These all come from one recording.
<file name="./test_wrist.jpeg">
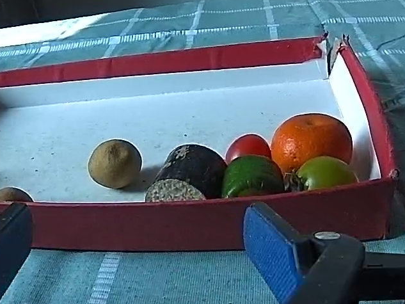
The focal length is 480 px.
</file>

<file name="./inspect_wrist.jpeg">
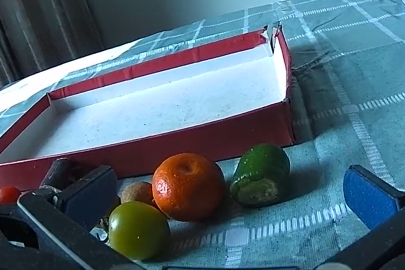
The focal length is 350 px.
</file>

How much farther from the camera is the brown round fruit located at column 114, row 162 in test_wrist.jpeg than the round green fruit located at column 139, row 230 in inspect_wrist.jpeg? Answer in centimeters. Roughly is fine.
9 cm.
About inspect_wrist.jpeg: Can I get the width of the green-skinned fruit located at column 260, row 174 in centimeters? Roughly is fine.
3 cm.
